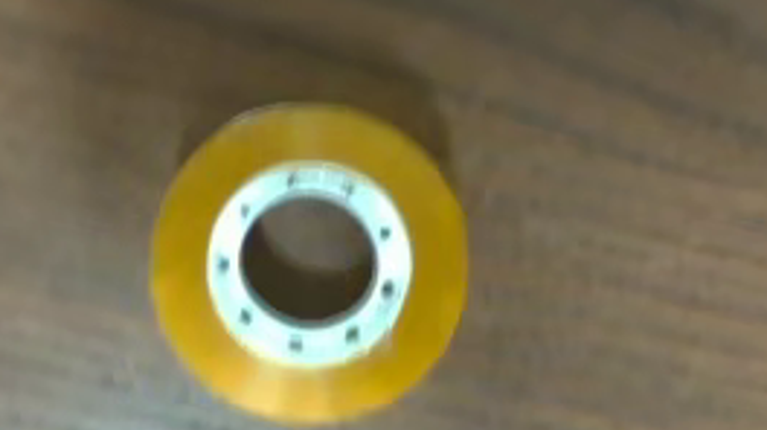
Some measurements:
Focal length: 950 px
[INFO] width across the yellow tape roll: 2.2 in
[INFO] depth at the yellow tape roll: 6.5 in
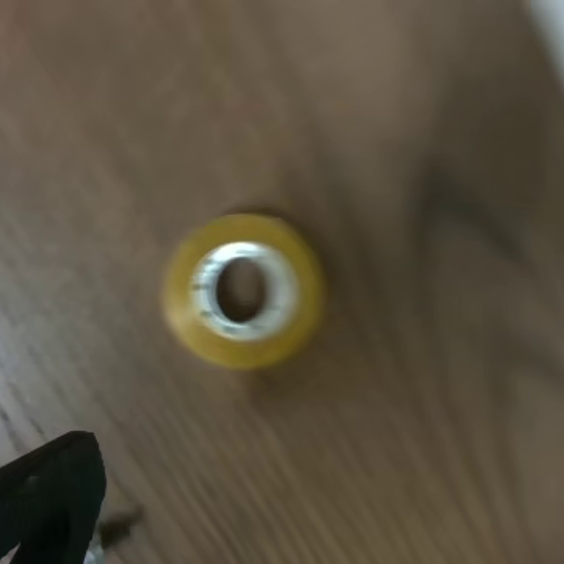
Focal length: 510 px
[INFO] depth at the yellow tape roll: 7.3 in
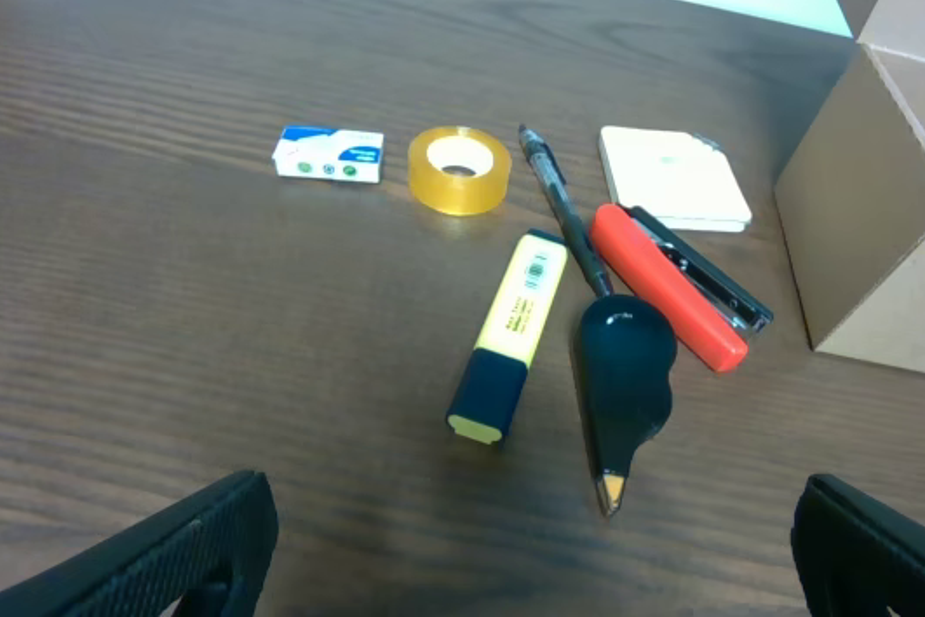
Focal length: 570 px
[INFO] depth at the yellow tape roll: 12.3 in
